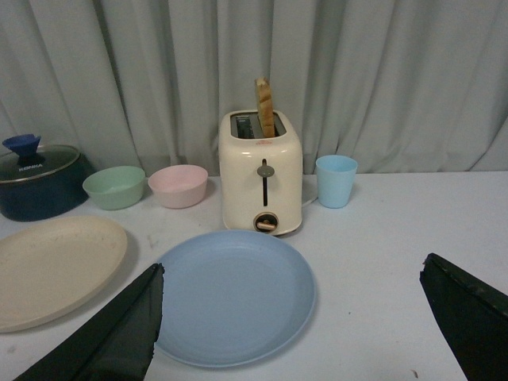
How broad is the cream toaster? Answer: approximately 126 mm
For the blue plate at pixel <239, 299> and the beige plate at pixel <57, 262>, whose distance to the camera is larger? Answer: the beige plate
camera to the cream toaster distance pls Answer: approximately 444 mm
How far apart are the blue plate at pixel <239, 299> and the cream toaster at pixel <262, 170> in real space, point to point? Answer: approximately 177 mm
